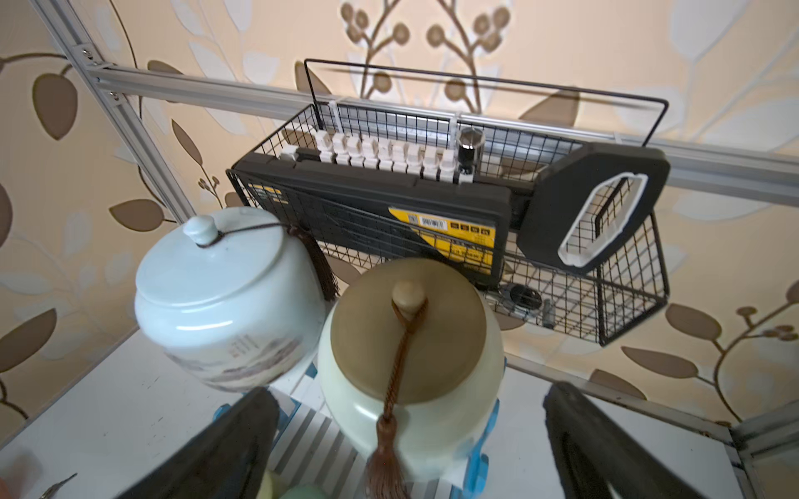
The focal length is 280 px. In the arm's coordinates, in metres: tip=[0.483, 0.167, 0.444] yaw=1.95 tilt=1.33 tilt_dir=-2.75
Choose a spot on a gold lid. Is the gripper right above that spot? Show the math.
Gold lid: pixel (445, 350)
Where the gripper would land: (412, 474)
Gap right in the picture ≈ 0.021 m
Gap up in the picture ≈ 0.048 m
Picture right, in the arm's axes = (cos(yaw), sin(yaw)) = (cos(1.95), sin(1.95)) = (-0.370, 0.929)
Picture up, in the arm's axes = (-sin(yaw), cos(yaw)) = (-0.929, -0.370)
Move = gap right · picture right + gap up · picture up = 0.021 · (-0.370, 0.929) + 0.048 · (-0.929, -0.370) = (-0.052, 0.002) m
New position = tip + move = (0.483, 0.167) + (-0.052, 0.002) = (0.431, 0.169) m
Length of the move = √((-0.052)² + 0.002²) = 0.052 m
Lined up (within 0.02 m)? 0.052 ≥ 0.02, so no
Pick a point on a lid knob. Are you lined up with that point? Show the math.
Lid knob: pixel (201, 229)
Where the gripper would land: (412, 474)
Gap right in the picture ≈ -0.146 m
Gap up in the picture ≈ 0.114 m
Picture right, in the arm's axes = (cos(yaw), sin(yaw)) = (cos(1.95), sin(1.95)) = (-0.370, 0.929)
Picture up, in the arm's axes = (-sin(yaw), cos(yaw)) = (-0.929, -0.370)
Move = gap right · picture right + gap up · picture up = -0.146 · (-0.370, 0.929) + 0.114 · (-0.929, -0.370) = (-0.052, -0.178) m
New position = tip + move = (0.483, 0.167) + (-0.052, -0.178) = (0.431, -0.011) m
Length of the move = √((-0.052)² + (-0.178)²) = 0.185 m
Lined up (within 0.02 m)? 0.185 ≥ 0.02, so no
